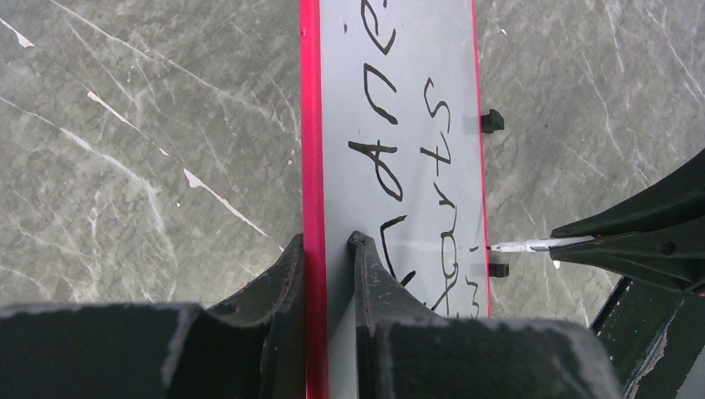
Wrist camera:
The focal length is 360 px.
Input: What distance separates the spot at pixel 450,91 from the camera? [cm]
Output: About 27.6 centimetres.
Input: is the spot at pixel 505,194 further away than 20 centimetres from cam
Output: Yes.
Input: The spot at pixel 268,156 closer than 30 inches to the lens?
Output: Yes.
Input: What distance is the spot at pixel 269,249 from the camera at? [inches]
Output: About 13.5 inches.
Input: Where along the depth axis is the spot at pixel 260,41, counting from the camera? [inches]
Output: About 14.0 inches.
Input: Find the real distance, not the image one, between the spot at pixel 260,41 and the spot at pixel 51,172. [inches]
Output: About 8.9 inches.
